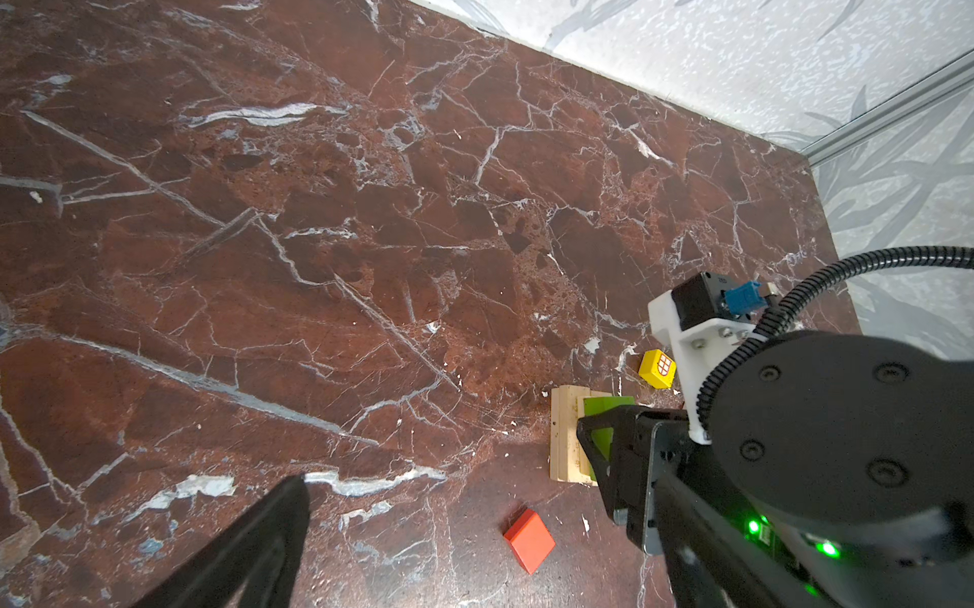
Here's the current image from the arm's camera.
Input: If this photo were printed on thin paper and viewed from the front, which side would the yellow cube at x=657, y=368 be on, right or left?
Output: Right.
Input: Right or left: which direction should I push the yellow cube at x=657, y=368 to close its gap with the photo's centre line?
Output: Left.
